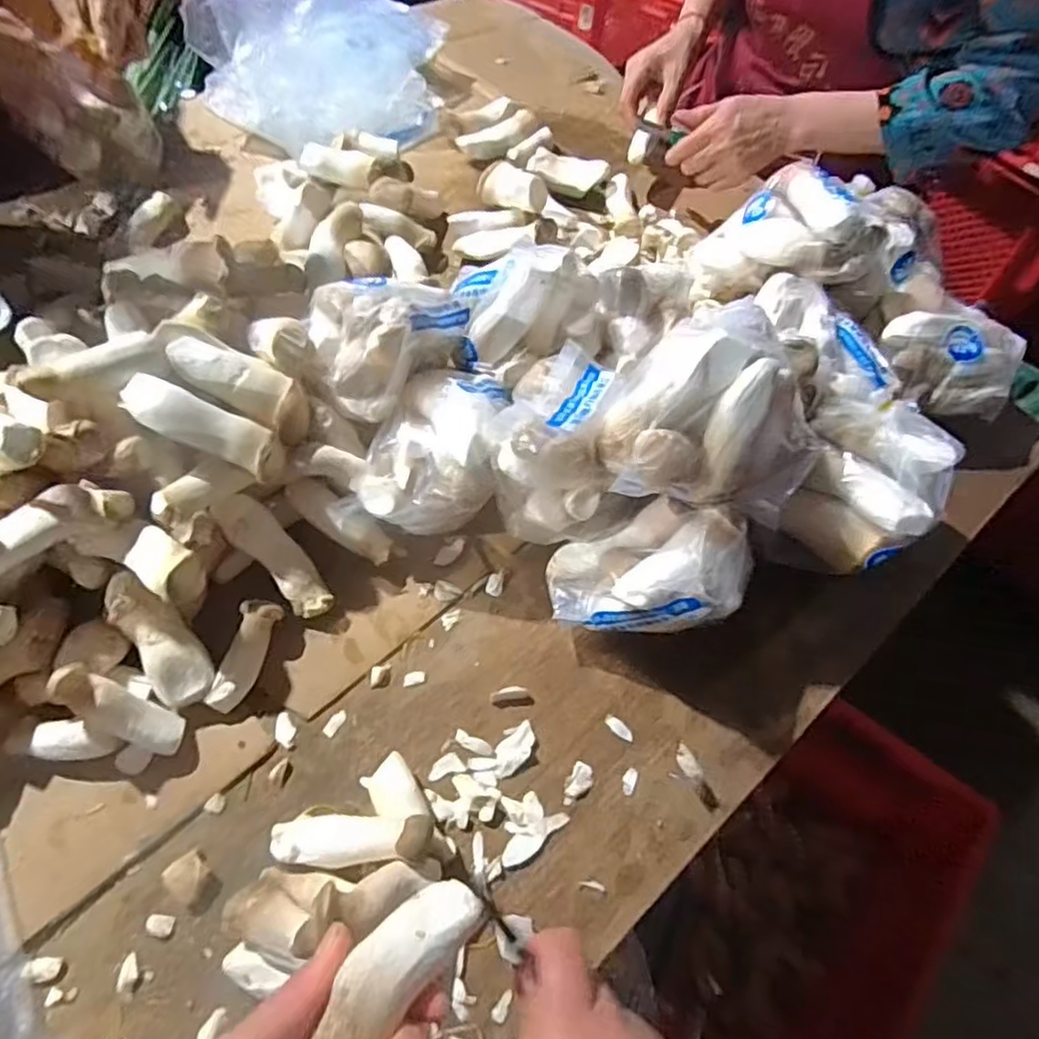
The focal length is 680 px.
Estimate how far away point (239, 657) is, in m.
0.511
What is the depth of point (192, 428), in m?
0.484
